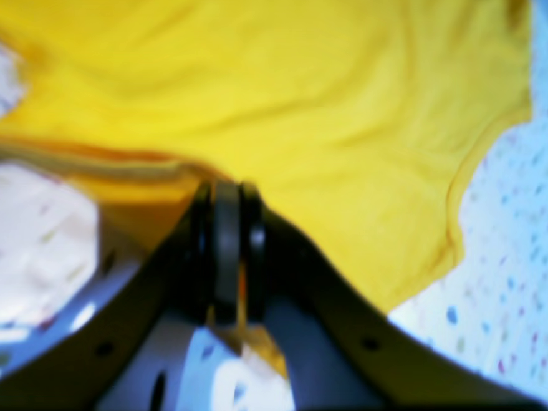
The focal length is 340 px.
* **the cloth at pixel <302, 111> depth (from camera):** 266 mm.
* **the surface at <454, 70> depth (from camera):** 371 mm.
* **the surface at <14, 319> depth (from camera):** 151 mm.
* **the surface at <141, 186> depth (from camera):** 197 mm.
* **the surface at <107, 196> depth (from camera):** 186 mm.
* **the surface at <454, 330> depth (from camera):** 302 mm.
